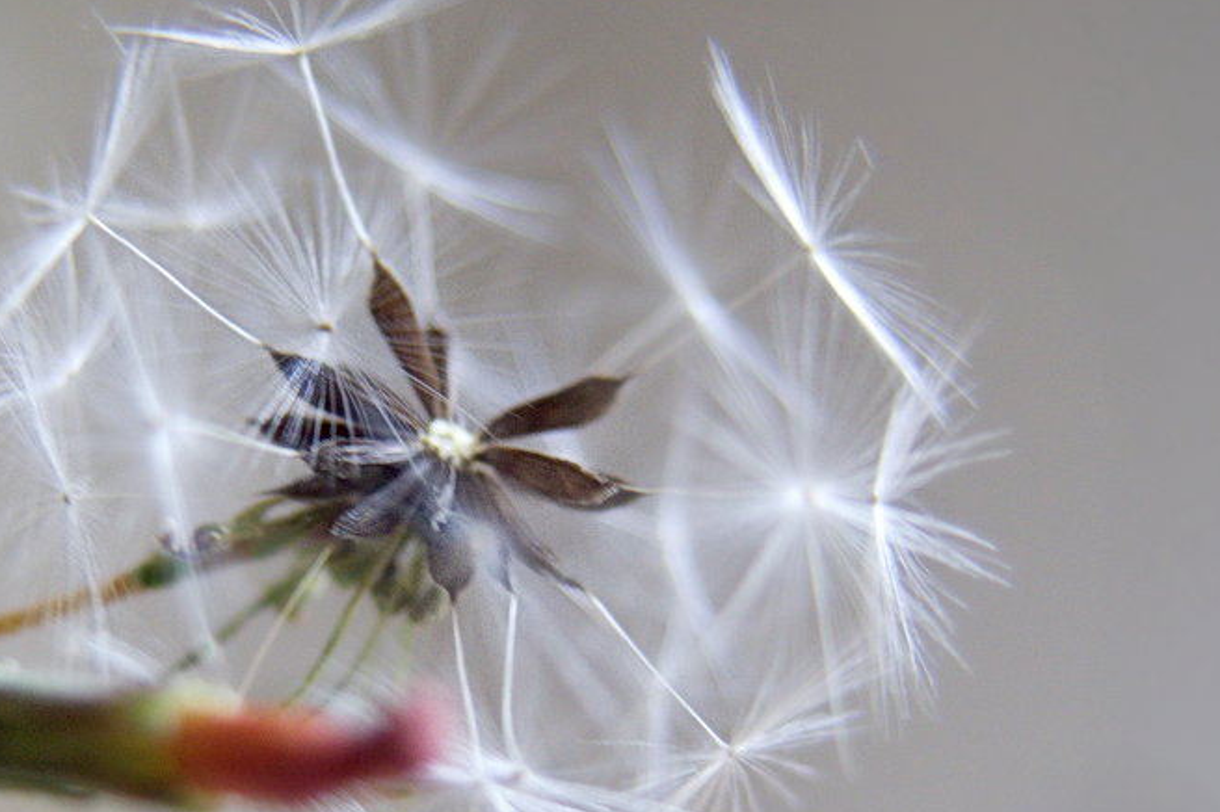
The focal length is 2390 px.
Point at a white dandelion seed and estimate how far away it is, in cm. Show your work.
Pixel: (837, 246)
Edge pixels: (711, 49), (943, 413)
Span in the image = √((943 - 711)² + (413 - 49)²) = 432 px
Real span ≈ 1.0 cm
Depth = focal length · real span / span in the image = 2390 · 1.0 / 432 = 5.5 cm
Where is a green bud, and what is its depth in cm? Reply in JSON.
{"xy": [17, 731], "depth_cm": 4.1}
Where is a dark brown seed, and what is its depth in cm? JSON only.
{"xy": [410, 340], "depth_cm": 5.0}
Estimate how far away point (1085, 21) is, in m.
0.070
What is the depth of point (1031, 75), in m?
0.072
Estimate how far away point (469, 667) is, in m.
0.052
